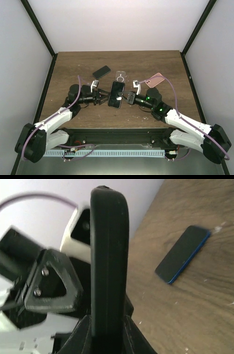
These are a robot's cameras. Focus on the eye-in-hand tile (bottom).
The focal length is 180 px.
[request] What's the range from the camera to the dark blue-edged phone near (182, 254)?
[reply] Roughly 41.2 centimeters
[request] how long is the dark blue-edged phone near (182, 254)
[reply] Roughly 14.7 centimeters
